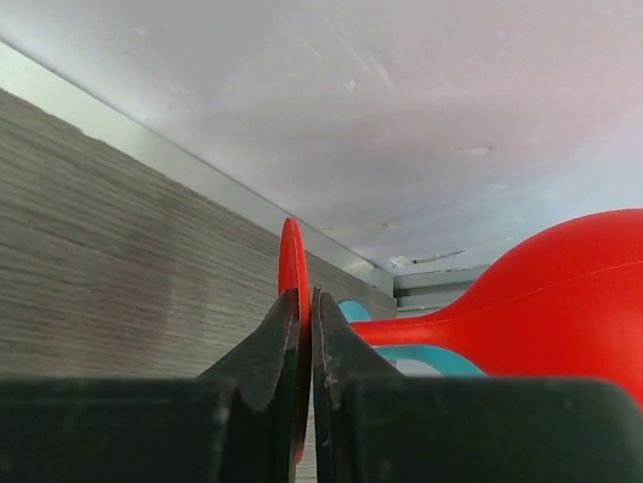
camera depth of point column 533, row 330 (metres) = 0.146
range to point column 163, row 102 (metres) = 0.220
point column 576, row 117 distance to camera (metres) = 0.219
point column 92, row 64 camera range (metres) = 0.196
point column 45, row 117 distance from lens (metres) = 0.182
depth of point column 479, row 364 (metres) = 0.151
point column 193, row 114 depth from viewpoint (metres) = 0.229
